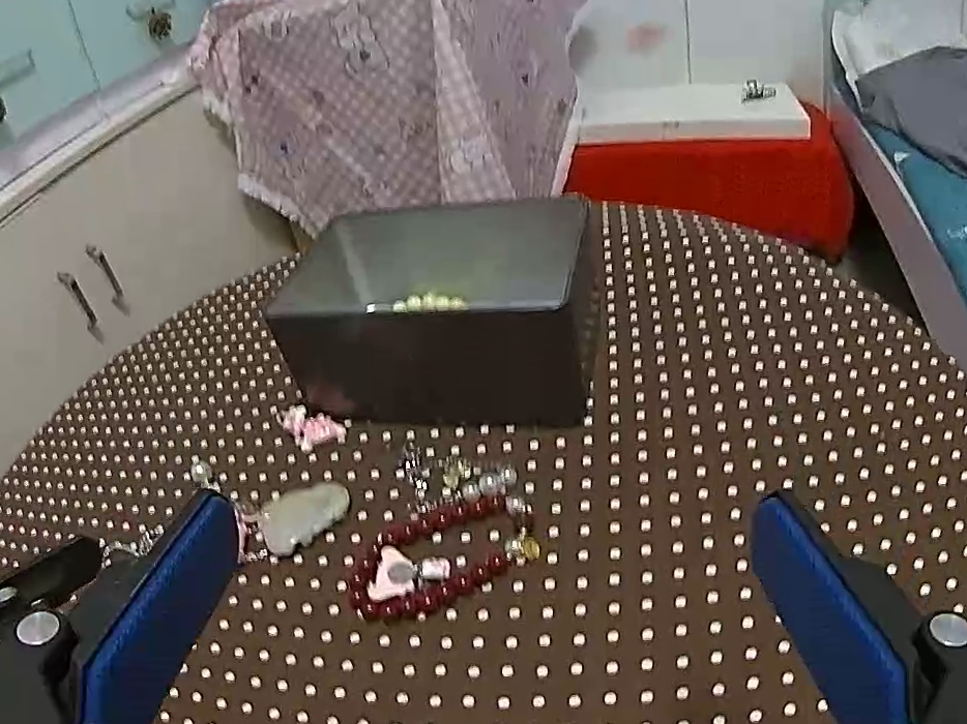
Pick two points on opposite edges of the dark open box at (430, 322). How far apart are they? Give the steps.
Real span ≈ 11.4 cm
Endpoints: (428, 426), (433, 205)
Span in pixels = √((433 − 428)² + (426 − 205)²) = 221 px
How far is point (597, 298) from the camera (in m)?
0.355
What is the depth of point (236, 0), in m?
1.060
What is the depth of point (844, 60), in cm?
127.8
